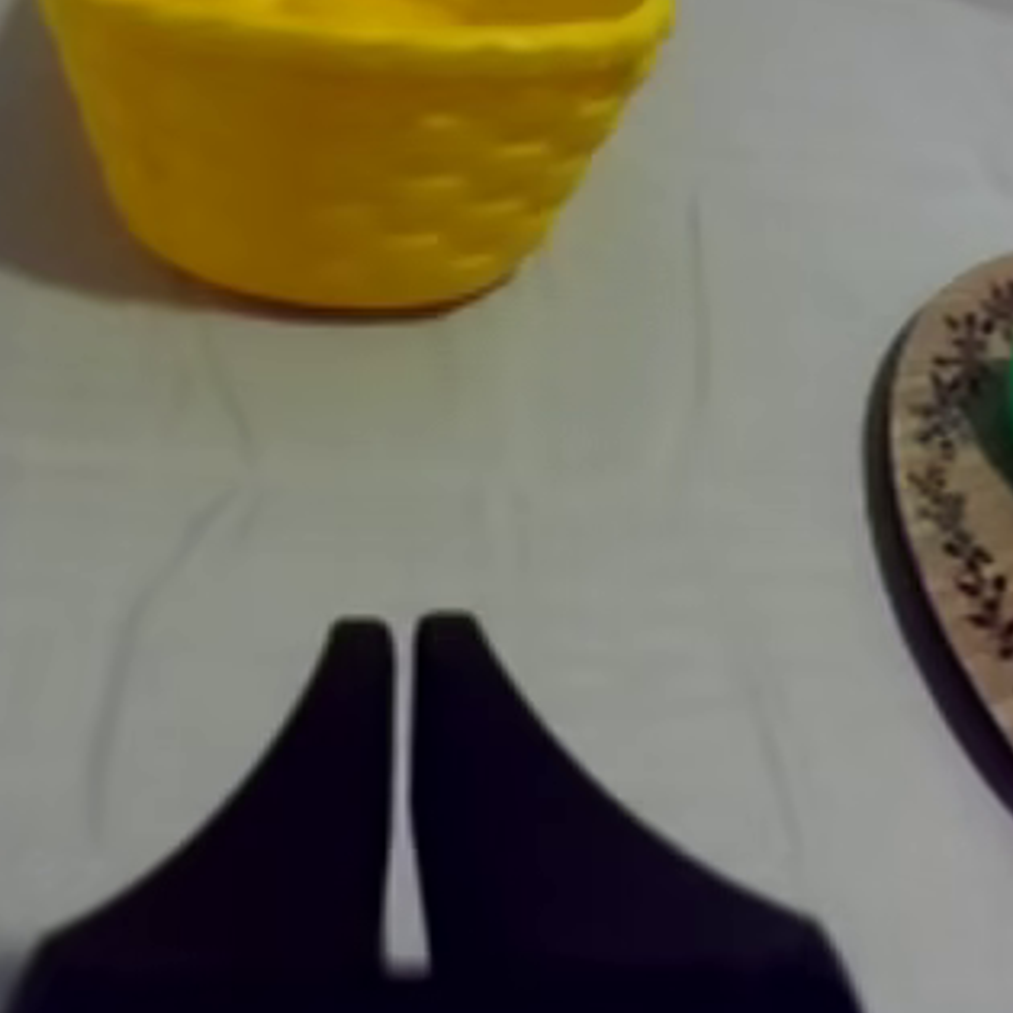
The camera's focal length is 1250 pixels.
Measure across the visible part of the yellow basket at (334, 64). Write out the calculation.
True size ≈ 16.7 cm
Endpoints: (65, 64), (647, 64)
Apparent size = 647 − 65 = 582 px
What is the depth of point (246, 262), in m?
0.378
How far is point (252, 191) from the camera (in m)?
0.350
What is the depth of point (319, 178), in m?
0.343
